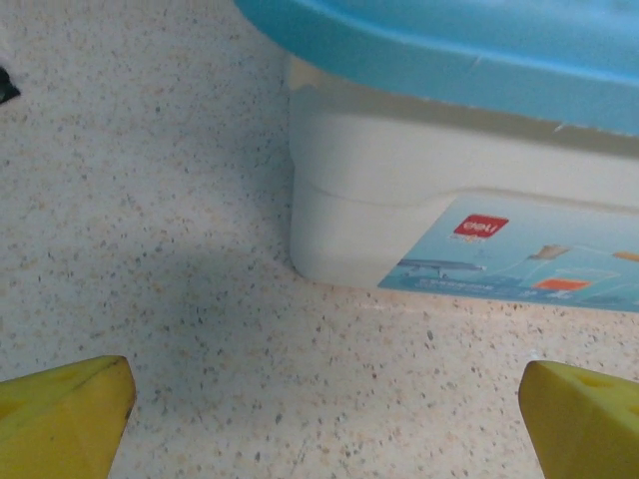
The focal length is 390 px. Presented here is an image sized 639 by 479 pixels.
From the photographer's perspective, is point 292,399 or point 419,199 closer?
point 419,199

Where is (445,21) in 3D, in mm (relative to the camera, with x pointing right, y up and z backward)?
(21, 36, -63)

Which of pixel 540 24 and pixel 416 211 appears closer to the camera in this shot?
pixel 540 24

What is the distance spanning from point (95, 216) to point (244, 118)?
0.118 m

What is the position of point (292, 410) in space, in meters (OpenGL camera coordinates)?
(-0.014, -0.085, -0.192)

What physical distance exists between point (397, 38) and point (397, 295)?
0.182m

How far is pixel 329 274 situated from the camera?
206mm

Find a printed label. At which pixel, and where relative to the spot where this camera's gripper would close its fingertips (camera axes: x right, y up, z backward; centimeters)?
[519,264], offset (8.6, 2.3, -7.6)

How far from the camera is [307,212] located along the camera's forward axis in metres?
0.159

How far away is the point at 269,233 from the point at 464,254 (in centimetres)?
11.7

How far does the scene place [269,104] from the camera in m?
0.288

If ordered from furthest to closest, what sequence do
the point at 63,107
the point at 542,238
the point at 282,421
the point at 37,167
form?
the point at 63,107, the point at 37,167, the point at 282,421, the point at 542,238

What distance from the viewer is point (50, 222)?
218 mm

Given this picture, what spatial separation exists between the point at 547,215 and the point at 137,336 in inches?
7.52

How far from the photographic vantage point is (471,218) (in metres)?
0.137

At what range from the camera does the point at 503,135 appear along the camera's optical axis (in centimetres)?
10.0

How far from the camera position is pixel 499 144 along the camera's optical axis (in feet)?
0.338

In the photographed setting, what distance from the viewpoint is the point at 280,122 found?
28.1 cm
